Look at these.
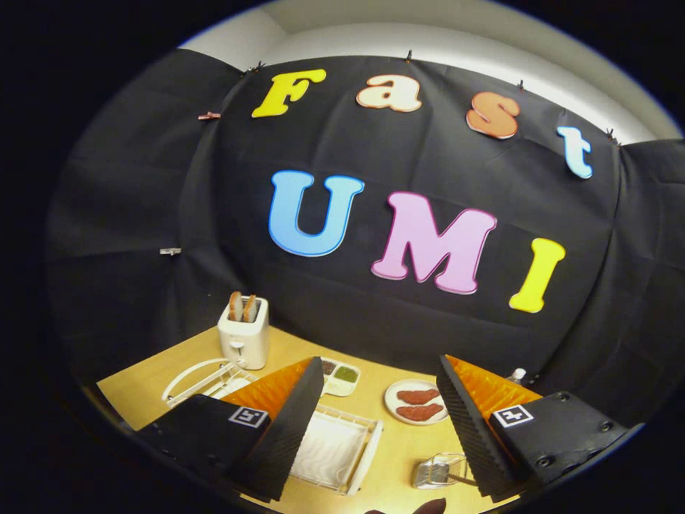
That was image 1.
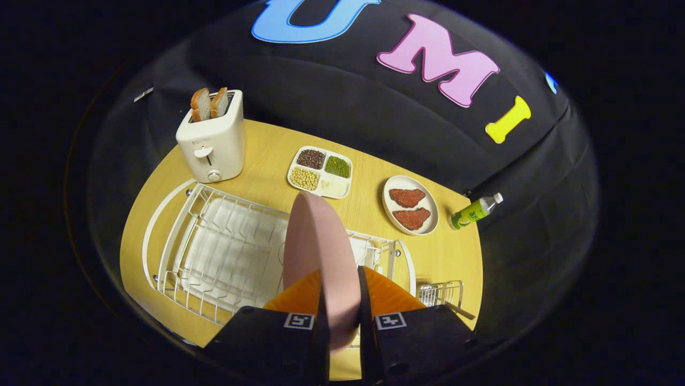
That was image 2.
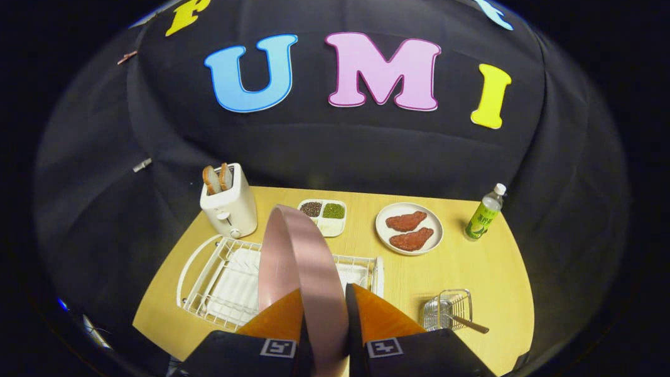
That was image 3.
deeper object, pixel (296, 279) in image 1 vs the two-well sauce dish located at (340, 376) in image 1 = pixel (296, 279) in image 1
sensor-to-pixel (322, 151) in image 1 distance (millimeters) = 738
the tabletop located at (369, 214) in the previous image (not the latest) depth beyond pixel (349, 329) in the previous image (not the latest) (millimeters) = 347
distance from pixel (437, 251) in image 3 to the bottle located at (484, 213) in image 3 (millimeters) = 179
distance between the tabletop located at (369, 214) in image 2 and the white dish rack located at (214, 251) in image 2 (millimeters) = 355
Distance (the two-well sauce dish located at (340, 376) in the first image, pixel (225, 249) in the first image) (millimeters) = 732
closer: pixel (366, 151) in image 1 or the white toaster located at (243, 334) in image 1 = white toaster located at (243, 334) in image 1
